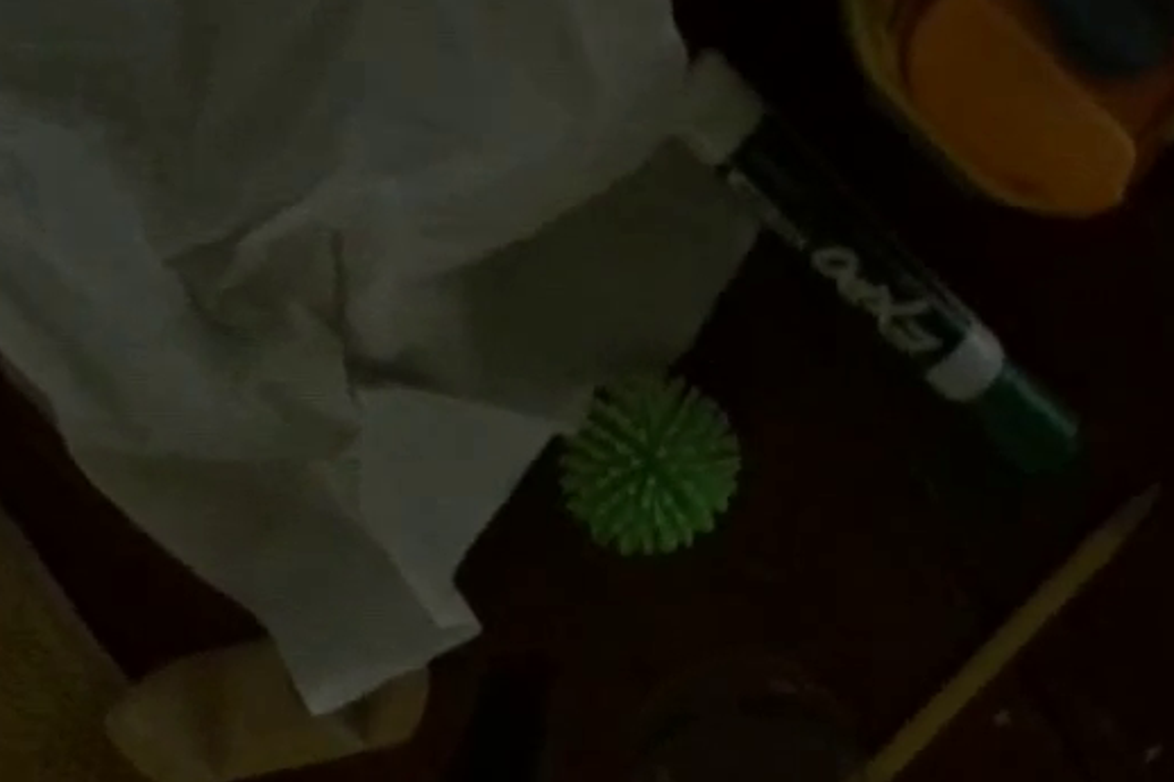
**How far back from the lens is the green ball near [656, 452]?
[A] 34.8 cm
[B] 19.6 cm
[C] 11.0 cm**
[A]

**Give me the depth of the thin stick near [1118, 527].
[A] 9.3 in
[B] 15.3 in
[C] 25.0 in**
[B]

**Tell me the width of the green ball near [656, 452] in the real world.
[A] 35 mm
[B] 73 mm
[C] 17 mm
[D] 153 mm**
[A]

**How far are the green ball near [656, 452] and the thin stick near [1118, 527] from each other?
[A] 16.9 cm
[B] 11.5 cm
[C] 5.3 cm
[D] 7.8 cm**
[B]

